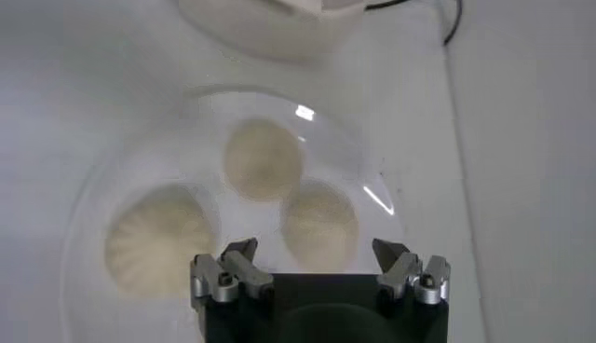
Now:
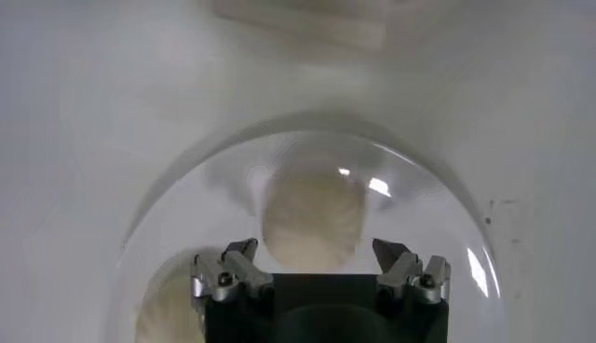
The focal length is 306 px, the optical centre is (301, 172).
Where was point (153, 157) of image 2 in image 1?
[125, 95]
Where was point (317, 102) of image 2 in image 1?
[269, 72]
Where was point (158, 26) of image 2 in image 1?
out of view
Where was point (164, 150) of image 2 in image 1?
[137, 91]
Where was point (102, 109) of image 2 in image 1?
[78, 49]
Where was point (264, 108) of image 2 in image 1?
[228, 70]
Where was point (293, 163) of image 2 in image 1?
[253, 109]
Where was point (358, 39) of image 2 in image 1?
[299, 33]
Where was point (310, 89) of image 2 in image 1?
[265, 62]
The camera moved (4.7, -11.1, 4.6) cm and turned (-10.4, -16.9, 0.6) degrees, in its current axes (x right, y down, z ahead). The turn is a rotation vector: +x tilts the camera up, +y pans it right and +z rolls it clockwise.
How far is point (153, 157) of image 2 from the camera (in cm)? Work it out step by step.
In image 1: (125, 95)
Lens distortion: small
Without the rotation = (125, 95) rotated by (10.4, 16.9, -0.6) degrees = (223, 46)
Disparity in y = 46 − 157 = -111 px
Pixels from centre = 46 − 172 = -126 px
Depth = (focal length × move down − pixels from centre × move ahead) / disparity = (306 × (-11.1) − (-126) × 4.6) / (-111) = (-3396.6 − (-579.6)) / (-111) = -2817 / (-111) = 25.4 cm
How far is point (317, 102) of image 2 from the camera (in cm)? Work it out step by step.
In image 1: (269, 72)
Lens distortion: small
Without the rotation = (269, 72) rotated by (10.4, 16.9, -0.6) degrees = (360, 4)
Disparity in y = 4 − 102 = -98 px
Pixels from centre = 4 − 172 = -168 px
Depth = (focal length × move down − pixels from centre × move ahead) / disparity = (306 × (-11.1) − (-168) × 4.6) / (-98) = (-3396.6 − (-772.8)) / (-98) = -2623.8 / (-98) = 26.8 cm
